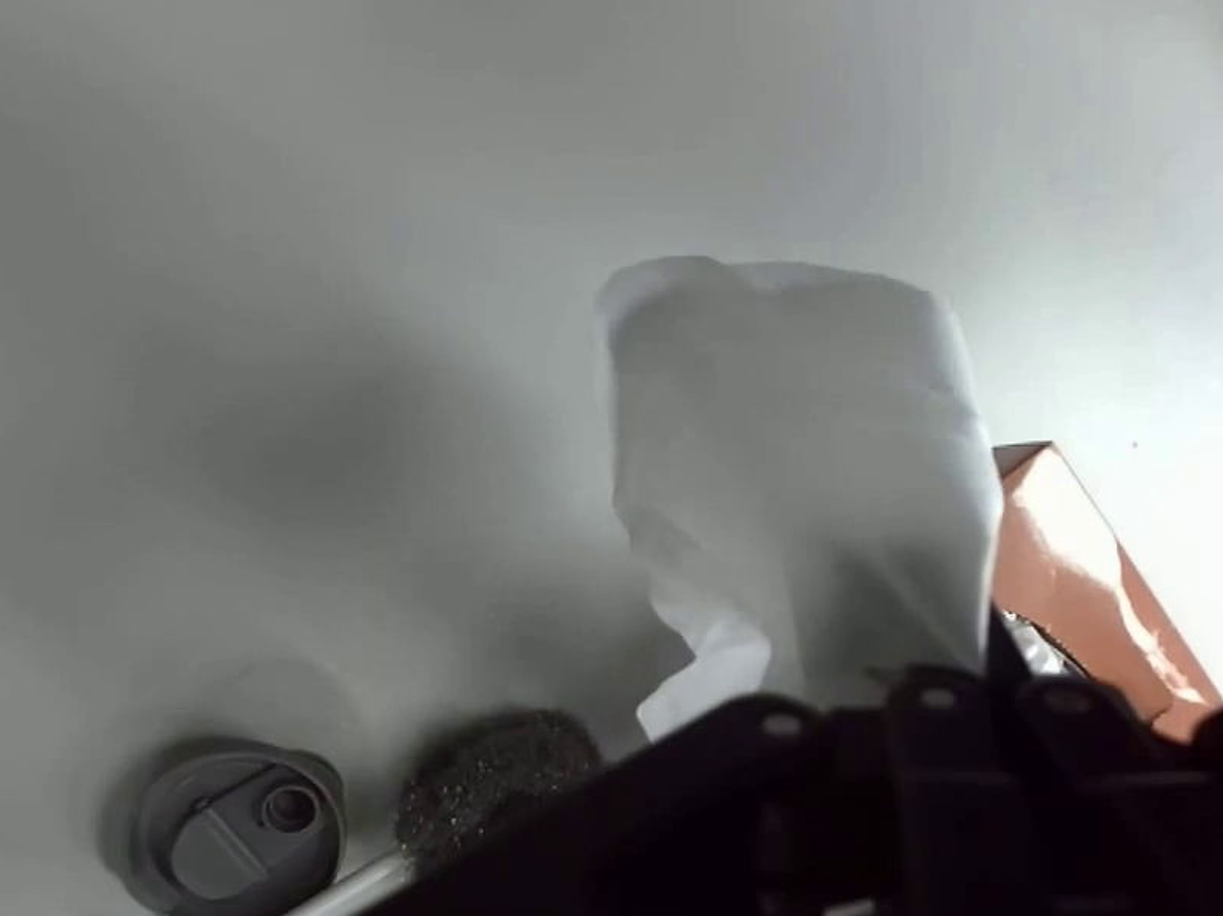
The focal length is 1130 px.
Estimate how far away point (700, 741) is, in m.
0.117
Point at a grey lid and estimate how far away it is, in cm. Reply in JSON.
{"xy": [237, 838], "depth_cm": 48.4}
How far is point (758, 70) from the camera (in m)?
0.521
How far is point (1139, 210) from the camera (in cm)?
55.7
